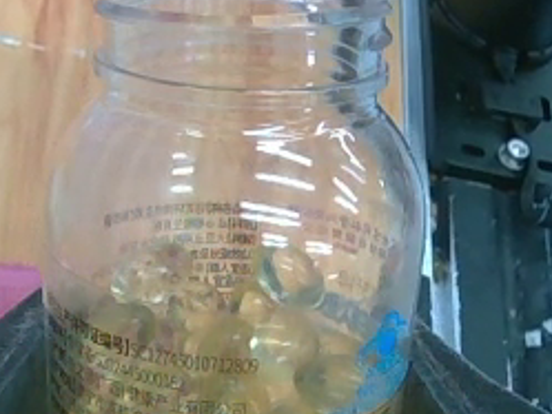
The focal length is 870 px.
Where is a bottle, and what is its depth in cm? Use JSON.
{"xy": [240, 191], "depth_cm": 9.2}
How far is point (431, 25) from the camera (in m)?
0.415
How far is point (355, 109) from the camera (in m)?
0.096
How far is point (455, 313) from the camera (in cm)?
33.8
